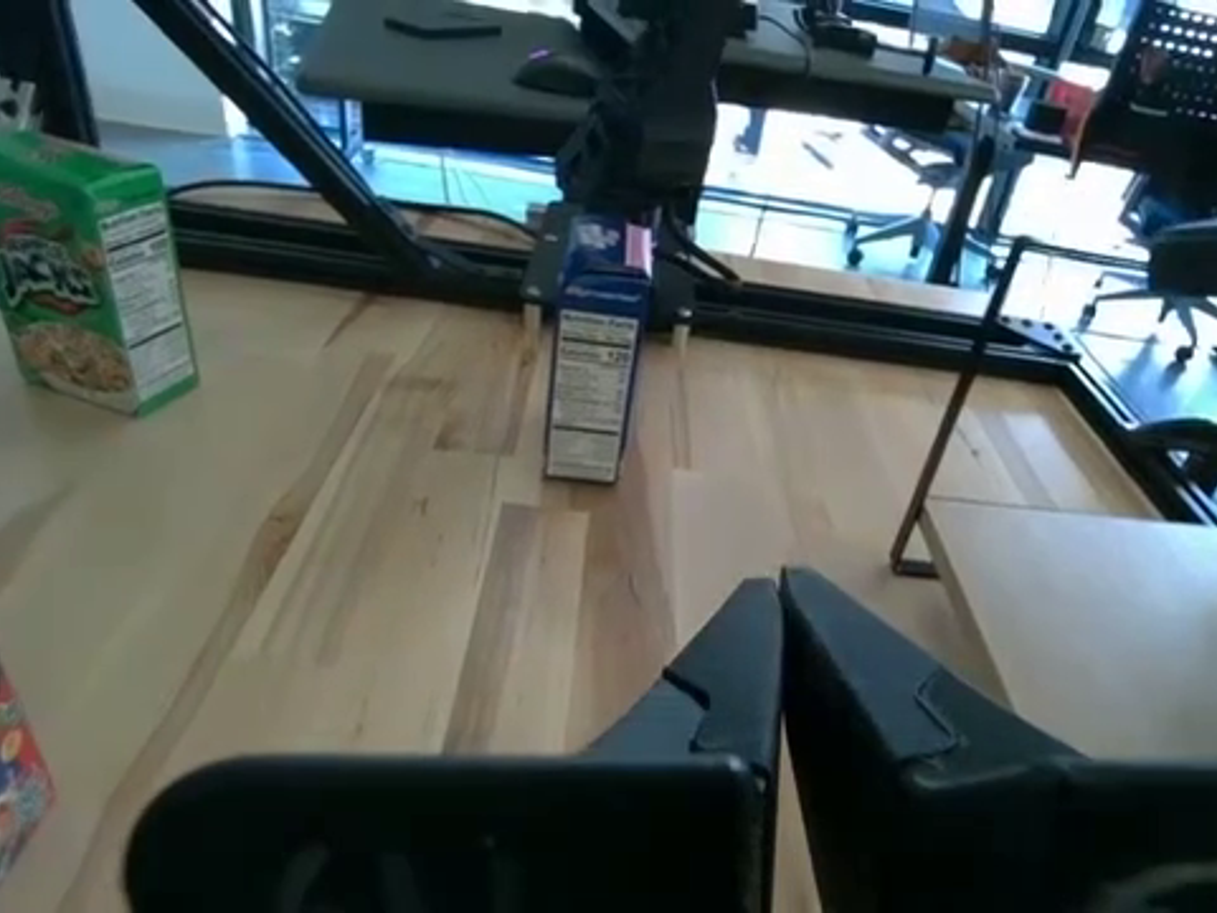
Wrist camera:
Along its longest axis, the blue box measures 13.8 centimetres.
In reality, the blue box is 3.9 centimetres wide.
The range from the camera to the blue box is 38.2 centimetres.
